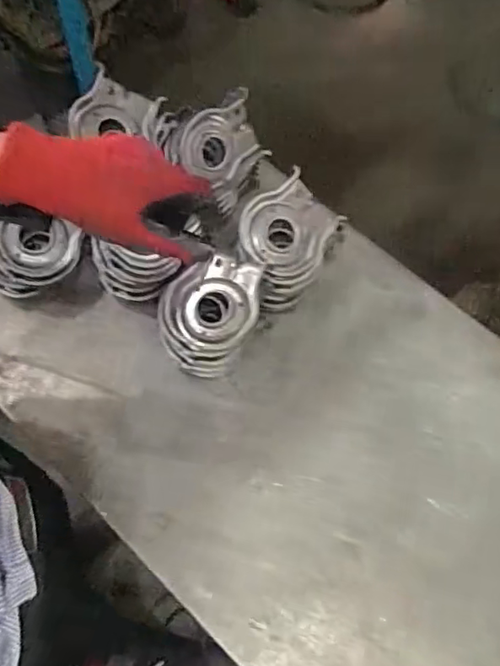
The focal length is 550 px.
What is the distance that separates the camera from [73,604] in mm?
1186

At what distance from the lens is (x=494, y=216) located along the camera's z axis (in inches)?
68.20

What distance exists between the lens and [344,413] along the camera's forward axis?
678mm

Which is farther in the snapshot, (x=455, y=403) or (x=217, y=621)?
(x=455, y=403)

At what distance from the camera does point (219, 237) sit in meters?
0.83

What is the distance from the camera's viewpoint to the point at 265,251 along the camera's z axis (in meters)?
0.68

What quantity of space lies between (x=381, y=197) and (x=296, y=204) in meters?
1.35

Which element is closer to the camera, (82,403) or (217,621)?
(217,621)

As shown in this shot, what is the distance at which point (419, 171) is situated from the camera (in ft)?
6.13

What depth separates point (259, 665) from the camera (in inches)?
22.29

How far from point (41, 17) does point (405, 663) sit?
1.95 m

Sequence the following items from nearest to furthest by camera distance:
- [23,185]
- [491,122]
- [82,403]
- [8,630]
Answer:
[23,185]
[8,630]
[82,403]
[491,122]

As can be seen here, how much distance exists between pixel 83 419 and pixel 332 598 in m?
0.34

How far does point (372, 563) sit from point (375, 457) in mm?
117

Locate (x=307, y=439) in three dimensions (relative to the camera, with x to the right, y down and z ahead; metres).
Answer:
(0.069, 0.128, 0.664)

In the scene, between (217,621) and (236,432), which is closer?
(217,621)

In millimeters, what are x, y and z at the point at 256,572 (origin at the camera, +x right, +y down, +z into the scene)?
(7, 259, 596)

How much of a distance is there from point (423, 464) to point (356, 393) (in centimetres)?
11.5

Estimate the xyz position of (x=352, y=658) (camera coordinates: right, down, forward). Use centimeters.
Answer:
(10.7, 33.9, 57.3)

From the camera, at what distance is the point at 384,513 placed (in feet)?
2.06

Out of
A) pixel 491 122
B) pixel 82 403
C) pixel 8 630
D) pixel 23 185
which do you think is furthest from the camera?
pixel 491 122

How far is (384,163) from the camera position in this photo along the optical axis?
1941 mm

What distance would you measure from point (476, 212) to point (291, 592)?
1.50m
